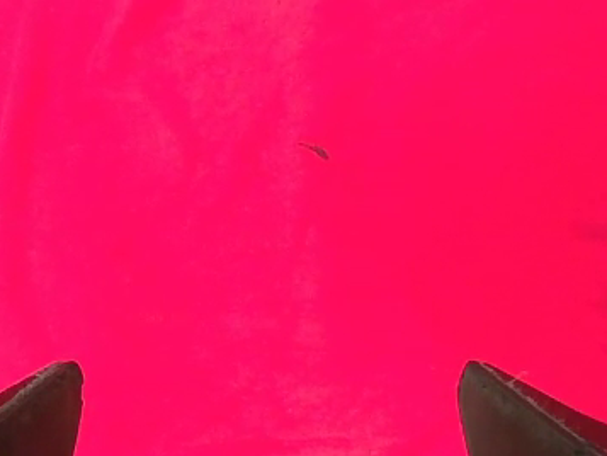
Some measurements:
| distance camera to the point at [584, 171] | 0.317 m |
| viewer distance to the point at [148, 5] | 0.401 m |
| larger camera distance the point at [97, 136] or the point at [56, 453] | the point at [97, 136] |
